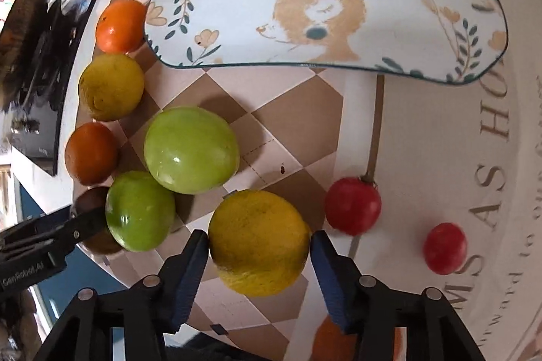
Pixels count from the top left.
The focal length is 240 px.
Prompt: To shift a zoomed-in viewing window from the small orange fruit at [91, 150] over to the yellow citrus fruit at [259, 236], would the window move right or left?
Response: right

Prompt: Were the photo printed and hung upside down on a wall, which of the yellow citrus fruit at [259, 236] or the small orange fruit at [91, 150] would be seen nearer the ceiling?
Response: the yellow citrus fruit

Prompt: If the image were displayed upside down on a monitor, which of the yellow citrus fruit at [259, 236] or the small orange fruit at [91, 150] would a viewer see further up the screen?
Response: the yellow citrus fruit

Prompt: To find the small orange fruit at [91, 150] in the image after spotting the yellow citrus fruit at [259, 236], should I look left or right?
Response: left

